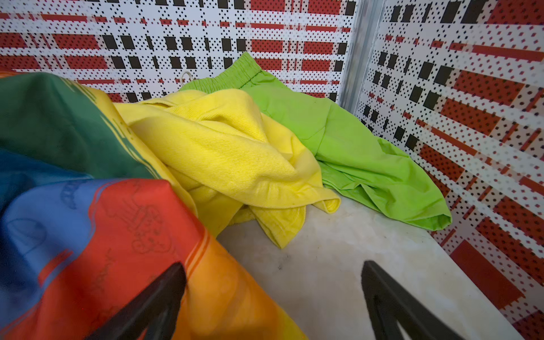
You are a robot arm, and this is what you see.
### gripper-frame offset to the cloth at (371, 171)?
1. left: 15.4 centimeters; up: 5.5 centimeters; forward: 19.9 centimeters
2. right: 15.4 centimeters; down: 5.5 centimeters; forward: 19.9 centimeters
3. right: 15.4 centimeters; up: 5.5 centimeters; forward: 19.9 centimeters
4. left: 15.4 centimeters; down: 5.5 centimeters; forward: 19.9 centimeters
2.

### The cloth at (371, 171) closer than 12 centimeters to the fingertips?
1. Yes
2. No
2.

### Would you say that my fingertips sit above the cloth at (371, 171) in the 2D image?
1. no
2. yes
1.

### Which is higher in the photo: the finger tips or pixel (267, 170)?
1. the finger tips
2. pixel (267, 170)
2.

